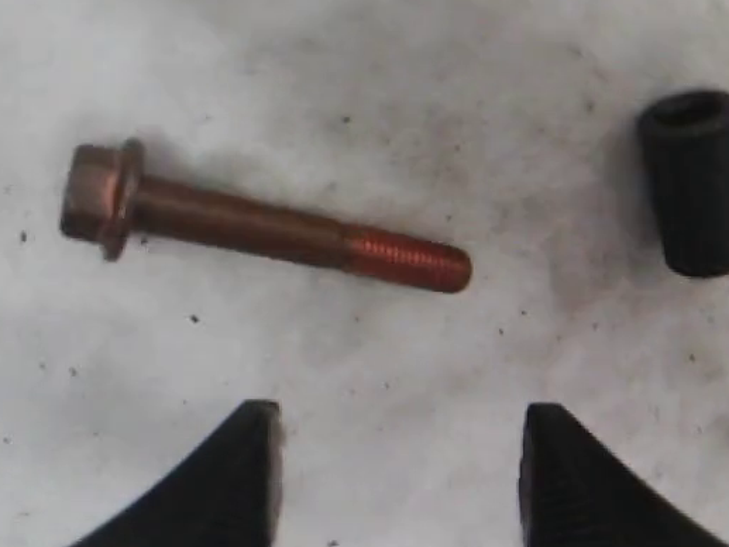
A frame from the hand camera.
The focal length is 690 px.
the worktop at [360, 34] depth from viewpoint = 12.0 cm.
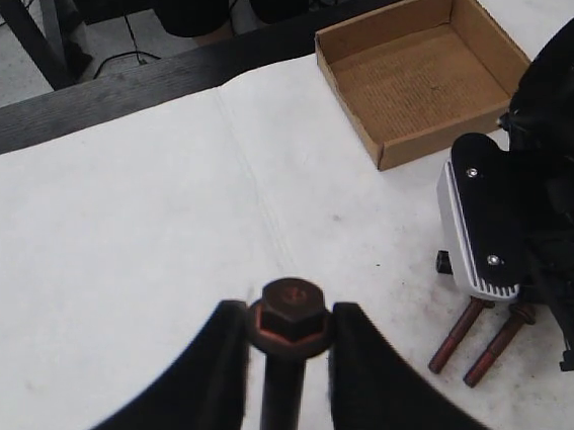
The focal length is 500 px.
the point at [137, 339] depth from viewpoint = 38.8 cm.
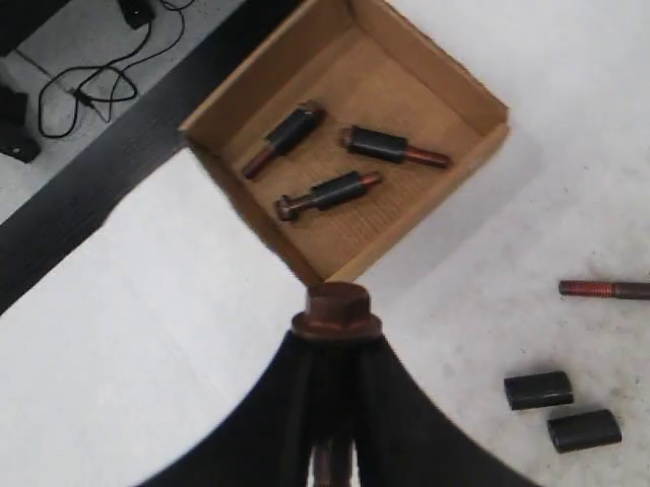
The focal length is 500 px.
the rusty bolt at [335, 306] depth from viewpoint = 10.5 cm.
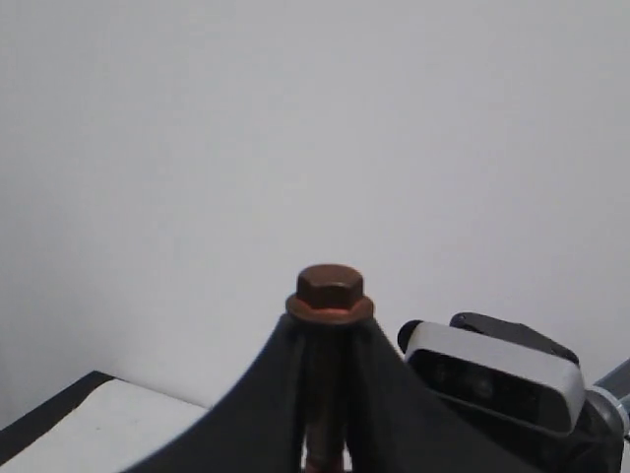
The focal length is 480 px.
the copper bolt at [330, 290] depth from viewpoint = 10.2 cm.
